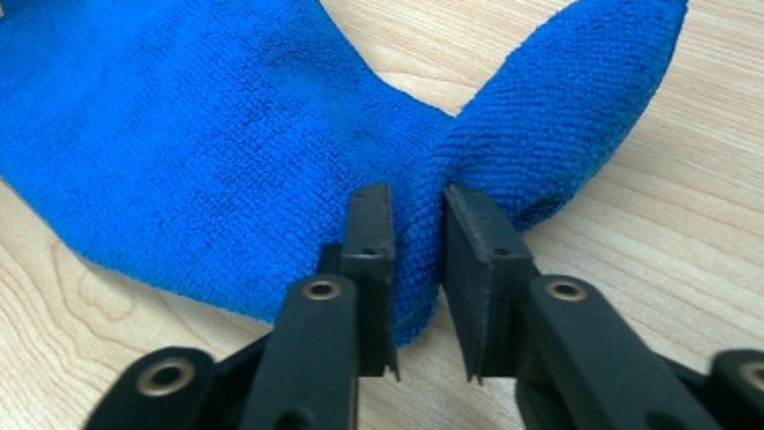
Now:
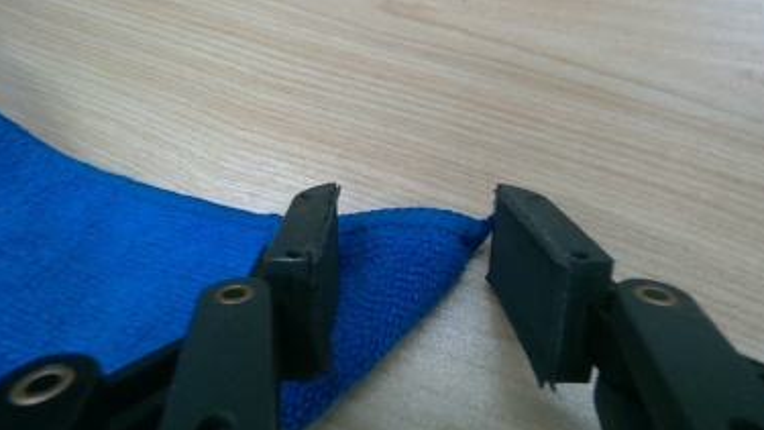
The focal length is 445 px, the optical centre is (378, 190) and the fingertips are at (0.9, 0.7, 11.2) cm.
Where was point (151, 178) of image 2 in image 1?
[445, 69]
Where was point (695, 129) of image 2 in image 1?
out of view
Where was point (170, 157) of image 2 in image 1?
[460, 57]
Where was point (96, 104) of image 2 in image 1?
[388, 13]
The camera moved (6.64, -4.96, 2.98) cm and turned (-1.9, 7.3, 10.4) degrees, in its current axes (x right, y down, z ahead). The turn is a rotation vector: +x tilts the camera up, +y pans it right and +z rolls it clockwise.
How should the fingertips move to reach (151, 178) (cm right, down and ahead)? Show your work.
Match in image 1: (445, 69)
Lens distortion: small
Corrected for the turn = (445, 69) rotated by (1.9, -7.3, -10.4) degrees = (364, 49)
Shift in x = 364 − 151 = 213 px
Pixels from centre = 364 − 378 = -14 px
Depth = (focal length × move right − pixels from centre × move ahead) / shift = (445 × 6.64 − (-14) × 2.98) / 213 = (2954.8 − (-41.72)) / 213 = 2996.52 / 213 = 14.1 cm
Right of the camera = (x − centre x) × depth / focal length = (151 − 378) × 14.1 / 445 = -7.2 cm
Down from the camera = (y − centre y) × depth / focal length = (178 − 190) × 14.1 / 445 = -0.4 cm
Offset = (right, down, depth) − fingertips = (-7.2, -0.4, 14.1) − (0.9, 0.7, 11.2) = (-8.1, -1.1, 2.9) cm
Would closing now pinch that exact spot? no
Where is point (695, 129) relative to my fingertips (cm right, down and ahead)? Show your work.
Match in image 1: out of view, so can't triangulate
Estimated depth ≈ 12.5 cm
Right of the camera = (x − centre x) × depth / focal length = (695 − 378) × 12.5 / 445 = 8.9 cm
Down from the camera = (y − centre y) × depth / focal length = (129 − 190) × 12.5 / 445 = -1.7 cm
Offset = (right, down, depth) − fingertips = (8.9, -1.7, 12.5) − (0.9, 0.7, 11.2) = (8.0, -2.4, 1.3) cm
Would closing now pinch that exact spot? no
